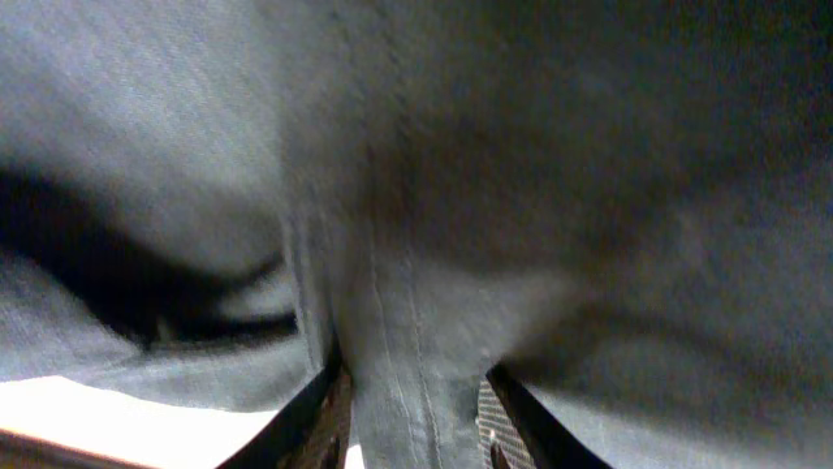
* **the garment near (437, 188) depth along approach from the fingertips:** 0.7 centimetres
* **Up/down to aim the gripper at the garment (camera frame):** up
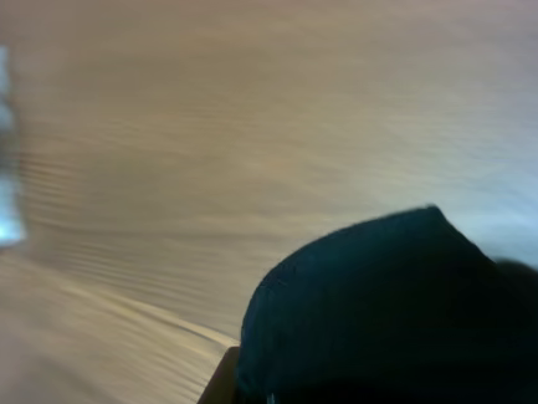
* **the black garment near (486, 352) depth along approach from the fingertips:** 8.6 centimetres
